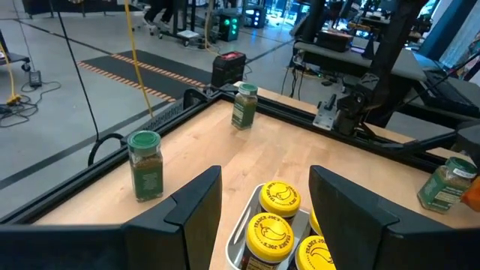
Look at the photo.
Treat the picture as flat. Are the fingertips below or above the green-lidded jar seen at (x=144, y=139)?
below
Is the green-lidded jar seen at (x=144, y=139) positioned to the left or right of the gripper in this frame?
left
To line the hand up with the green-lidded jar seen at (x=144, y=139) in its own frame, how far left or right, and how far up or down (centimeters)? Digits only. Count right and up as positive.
(-14.9, -6.5)
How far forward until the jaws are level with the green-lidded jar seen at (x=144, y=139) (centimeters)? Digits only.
22.4
